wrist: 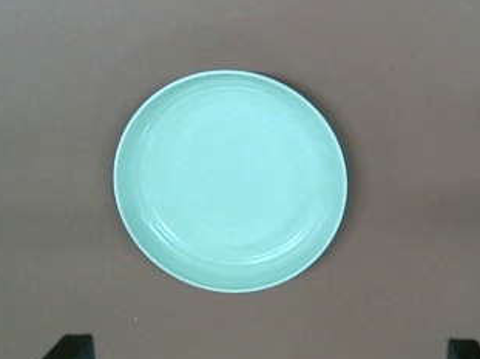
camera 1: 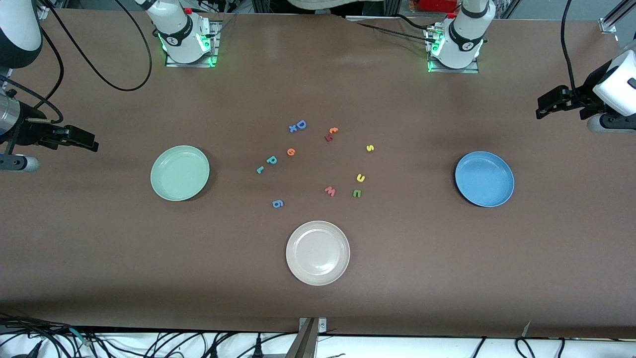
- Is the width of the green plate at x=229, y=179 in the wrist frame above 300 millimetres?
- No.
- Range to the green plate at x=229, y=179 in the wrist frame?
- 528 millimetres.
